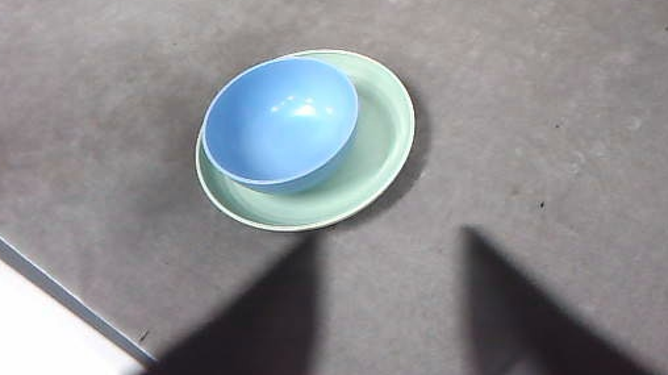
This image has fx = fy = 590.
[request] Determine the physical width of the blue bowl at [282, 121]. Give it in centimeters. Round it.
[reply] 13 centimeters
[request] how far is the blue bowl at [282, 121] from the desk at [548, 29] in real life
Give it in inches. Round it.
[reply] 11 inches
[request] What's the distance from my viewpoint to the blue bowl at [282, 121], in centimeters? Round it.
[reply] 56 centimeters
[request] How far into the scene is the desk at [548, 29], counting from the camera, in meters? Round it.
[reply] 0.61 meters
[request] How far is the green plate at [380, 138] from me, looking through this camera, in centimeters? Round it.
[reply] 54 centimeters
